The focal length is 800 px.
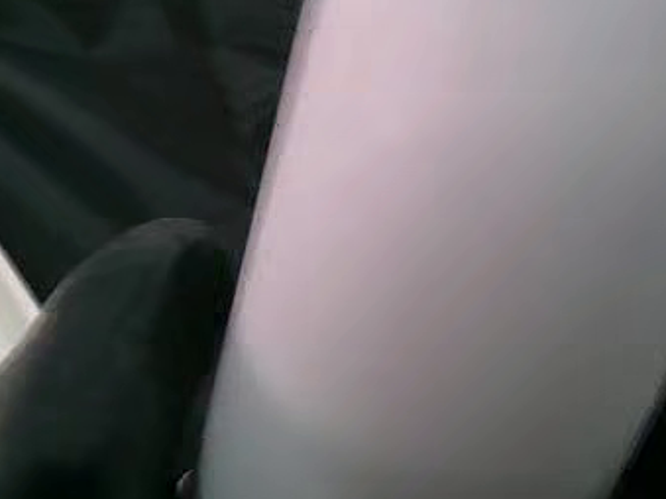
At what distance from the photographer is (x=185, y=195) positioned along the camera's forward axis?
0.964ft

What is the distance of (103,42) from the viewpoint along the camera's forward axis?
458 mm

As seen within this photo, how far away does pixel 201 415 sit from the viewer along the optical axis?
0.070 meters

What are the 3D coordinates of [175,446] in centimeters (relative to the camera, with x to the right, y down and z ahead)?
(-1.3, 1.6, 6.7)

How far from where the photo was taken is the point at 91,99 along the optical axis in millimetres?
378

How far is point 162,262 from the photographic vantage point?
73 mm

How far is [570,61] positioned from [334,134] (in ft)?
0.057

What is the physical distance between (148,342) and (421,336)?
24mm

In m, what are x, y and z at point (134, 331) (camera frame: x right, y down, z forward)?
(-0.016, 0.007, 0.066)

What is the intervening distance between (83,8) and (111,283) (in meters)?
0.448

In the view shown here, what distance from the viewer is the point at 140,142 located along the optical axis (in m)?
0.333

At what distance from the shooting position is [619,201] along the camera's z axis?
57 mm

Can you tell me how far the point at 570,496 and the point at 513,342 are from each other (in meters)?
0.014

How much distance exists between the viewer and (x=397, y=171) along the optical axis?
55 mm

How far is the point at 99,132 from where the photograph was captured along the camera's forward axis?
34.3cm

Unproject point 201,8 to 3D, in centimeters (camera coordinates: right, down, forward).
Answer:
(-8.1, -14.8, 47.4)
